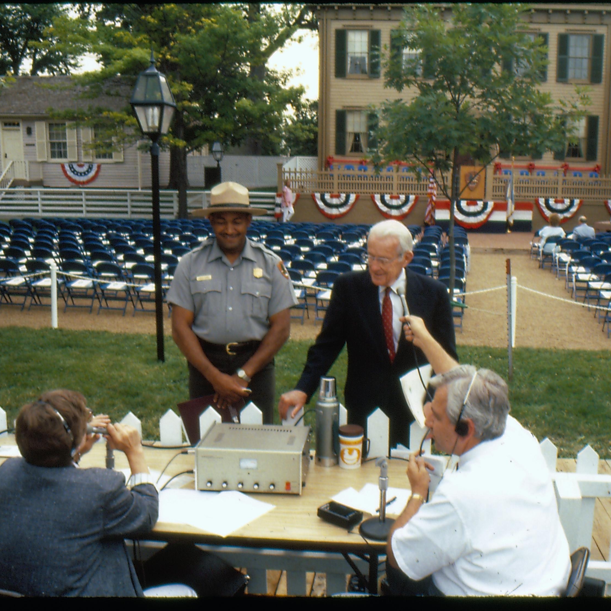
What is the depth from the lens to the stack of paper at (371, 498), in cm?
281.8
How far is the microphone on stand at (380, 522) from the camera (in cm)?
254.3
